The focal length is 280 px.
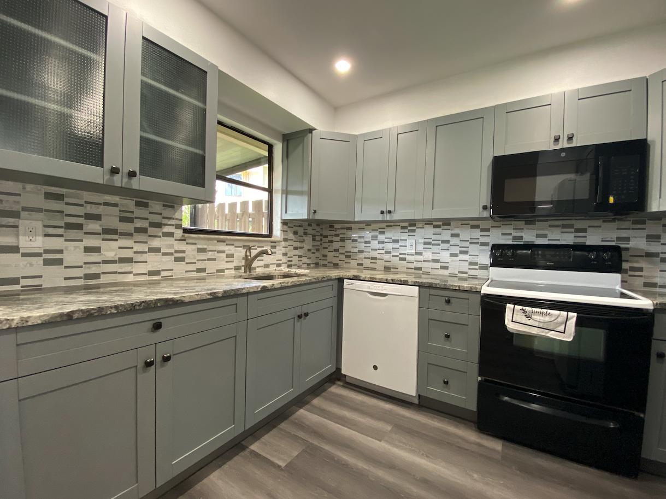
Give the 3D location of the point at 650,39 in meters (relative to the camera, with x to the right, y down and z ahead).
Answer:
(2.11, -1.39, 1.86)

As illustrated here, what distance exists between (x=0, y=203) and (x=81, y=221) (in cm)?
28

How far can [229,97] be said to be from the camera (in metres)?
2.21

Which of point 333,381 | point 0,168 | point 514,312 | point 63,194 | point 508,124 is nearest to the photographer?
point 0,168

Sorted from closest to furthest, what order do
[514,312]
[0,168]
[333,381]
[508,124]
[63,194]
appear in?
[0,168] < [63,194] < [514,312] < [508,124] < [333,381]

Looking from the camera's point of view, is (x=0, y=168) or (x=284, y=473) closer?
(x=0, y=168)

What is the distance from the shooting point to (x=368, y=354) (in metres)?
2.28

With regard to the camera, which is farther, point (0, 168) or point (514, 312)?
point (514, 312)

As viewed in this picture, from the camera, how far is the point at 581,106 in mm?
1864

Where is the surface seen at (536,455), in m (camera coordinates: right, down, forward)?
(1.20, 1.21, 1.65)

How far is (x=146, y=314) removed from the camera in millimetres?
1151

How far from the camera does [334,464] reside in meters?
1.52

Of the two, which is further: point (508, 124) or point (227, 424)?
point (508, 124)

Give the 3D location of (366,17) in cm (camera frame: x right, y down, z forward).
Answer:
(22, -151, 182)

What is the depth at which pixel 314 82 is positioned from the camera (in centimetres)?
259

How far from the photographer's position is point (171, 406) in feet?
4.11

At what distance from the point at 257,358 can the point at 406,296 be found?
1137mm

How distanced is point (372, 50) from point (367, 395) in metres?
2.71

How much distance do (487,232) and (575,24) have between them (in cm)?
148

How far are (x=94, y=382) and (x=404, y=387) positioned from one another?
6.19ft

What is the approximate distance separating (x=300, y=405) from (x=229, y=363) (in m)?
0.87

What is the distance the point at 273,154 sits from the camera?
2881mm

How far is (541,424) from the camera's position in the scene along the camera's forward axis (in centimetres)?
164
